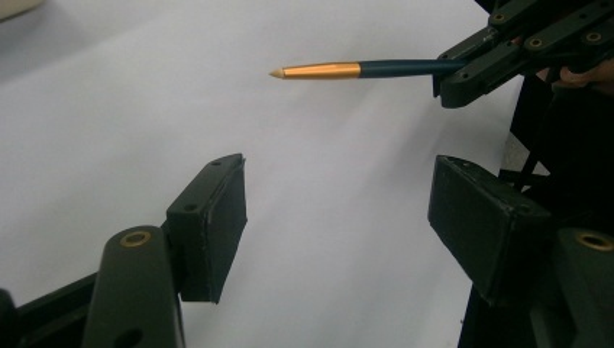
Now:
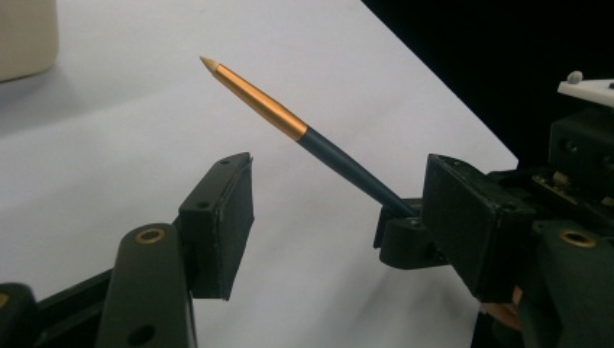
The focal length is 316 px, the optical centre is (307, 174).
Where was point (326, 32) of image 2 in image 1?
out of view
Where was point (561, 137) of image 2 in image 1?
moved
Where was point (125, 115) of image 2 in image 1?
[131, 43]
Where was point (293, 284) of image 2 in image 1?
[320, 188]
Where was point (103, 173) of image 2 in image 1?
[125, 101]
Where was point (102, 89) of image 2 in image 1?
[101, 18]
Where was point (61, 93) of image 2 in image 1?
[63, 26]
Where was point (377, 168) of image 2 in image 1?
hidden
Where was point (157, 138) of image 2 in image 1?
[167, 63]
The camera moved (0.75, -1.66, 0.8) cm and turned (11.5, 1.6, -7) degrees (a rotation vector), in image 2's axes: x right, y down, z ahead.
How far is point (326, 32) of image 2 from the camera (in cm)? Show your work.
Same point in image 1: out of view, so can't triangulate
Depth ≈ 35.9 cm
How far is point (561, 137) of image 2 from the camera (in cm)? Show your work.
Same point in image 1: it moved, so can't triangulate
Depth ≈ 16.6 cm
